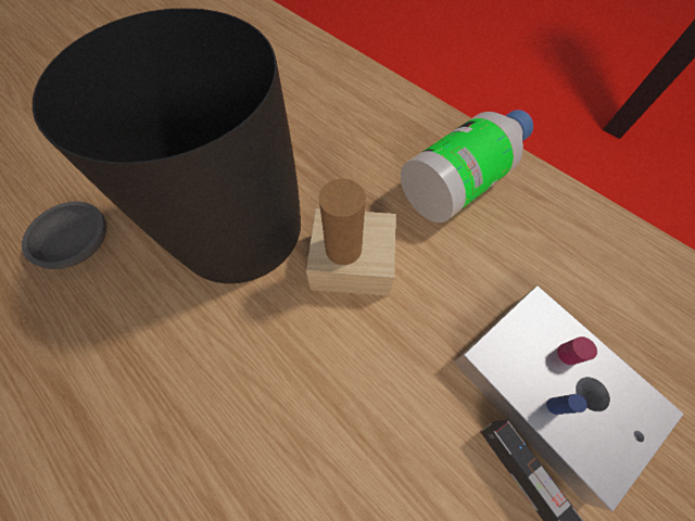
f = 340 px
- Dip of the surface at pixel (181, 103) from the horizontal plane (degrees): 89°
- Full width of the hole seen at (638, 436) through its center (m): 0.007 m
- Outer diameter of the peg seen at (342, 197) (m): 0.028 m
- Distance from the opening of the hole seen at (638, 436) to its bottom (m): 0.005 m
